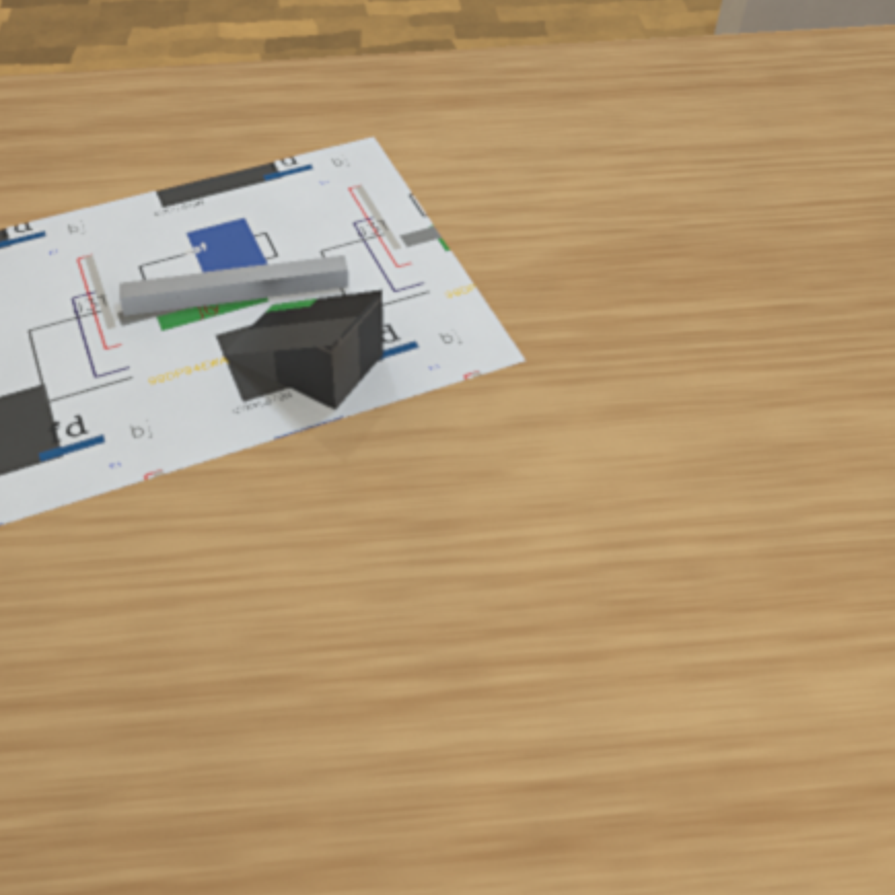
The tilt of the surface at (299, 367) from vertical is 0°.
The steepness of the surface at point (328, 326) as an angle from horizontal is 33°.
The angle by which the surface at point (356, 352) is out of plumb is 0°.
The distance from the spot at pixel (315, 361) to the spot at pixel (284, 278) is 8.2 cm.
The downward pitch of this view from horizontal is 52°.
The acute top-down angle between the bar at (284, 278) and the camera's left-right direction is 12°.
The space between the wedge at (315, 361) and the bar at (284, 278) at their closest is 0.6 cm.
